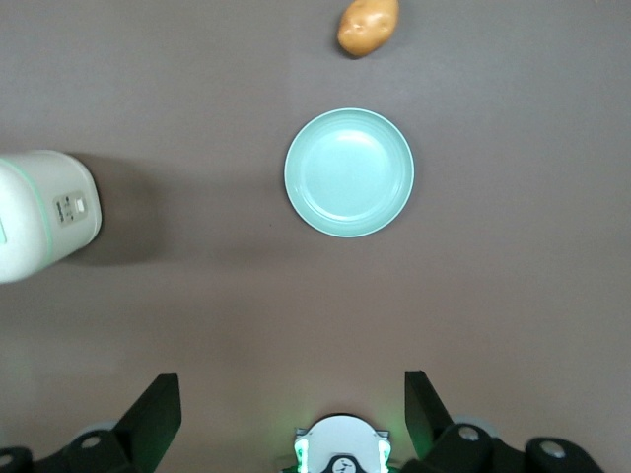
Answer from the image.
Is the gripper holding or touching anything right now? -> No, the gripper looks empty and isn't touching any object.
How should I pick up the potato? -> Close the fingers gently across its narrower sides, near the middle, so it doesn't roll away.
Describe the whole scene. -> A light turquoise plate sits on a plain grey-brown surface, with a potato near the top edge. A white rounded appliance with a small control panel is partly in view on the left. Black gripper parts and a white device with glowing green lights show along the bottom.
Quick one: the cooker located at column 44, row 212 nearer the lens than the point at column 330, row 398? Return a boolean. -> True
